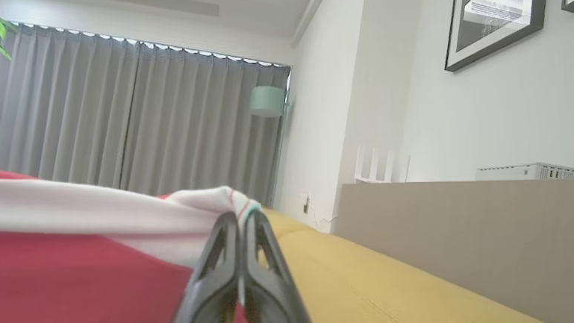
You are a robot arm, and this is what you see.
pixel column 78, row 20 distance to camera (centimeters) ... 346.4
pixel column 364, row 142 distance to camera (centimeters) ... 178.2
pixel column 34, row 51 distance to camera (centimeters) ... 336.5
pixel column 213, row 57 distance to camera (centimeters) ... 373.3
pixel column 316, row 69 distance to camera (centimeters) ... 263.3
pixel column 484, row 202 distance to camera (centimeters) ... 82.1
